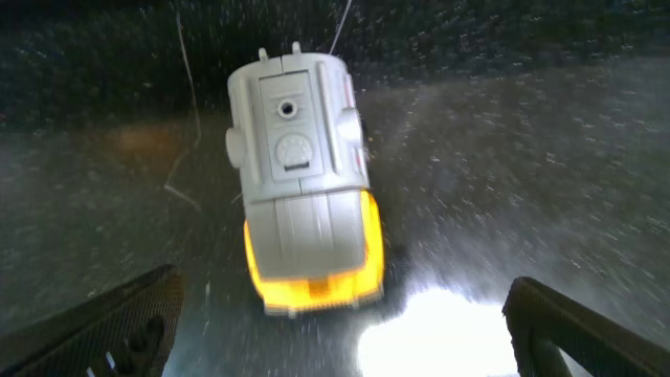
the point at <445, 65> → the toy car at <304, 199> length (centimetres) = 13.0
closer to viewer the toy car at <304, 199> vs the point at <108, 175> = toy car at <304, 199>
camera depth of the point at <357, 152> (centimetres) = 12.3
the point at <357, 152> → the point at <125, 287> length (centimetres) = 8.2
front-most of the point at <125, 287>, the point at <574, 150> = point at <125, 287>
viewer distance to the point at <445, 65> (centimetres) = 19.2
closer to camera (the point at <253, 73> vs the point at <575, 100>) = point at <253, 73>
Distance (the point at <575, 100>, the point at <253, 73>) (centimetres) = 17.9
